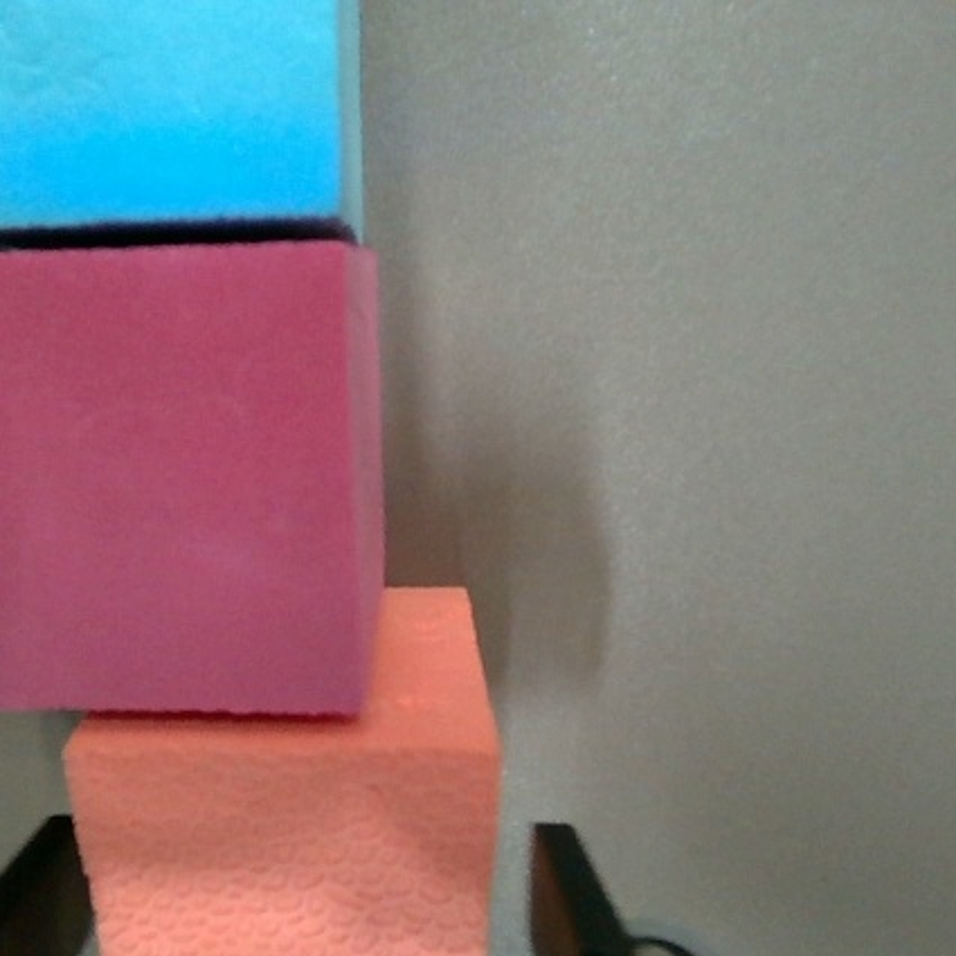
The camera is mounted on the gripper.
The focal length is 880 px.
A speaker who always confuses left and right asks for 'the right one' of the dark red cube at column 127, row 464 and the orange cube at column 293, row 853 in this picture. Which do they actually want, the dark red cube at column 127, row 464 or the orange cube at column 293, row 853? The dark red cube
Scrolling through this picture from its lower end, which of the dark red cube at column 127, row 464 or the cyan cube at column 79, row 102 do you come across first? The dark red cube
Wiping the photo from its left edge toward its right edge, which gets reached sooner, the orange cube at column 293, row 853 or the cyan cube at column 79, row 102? The cyan cube
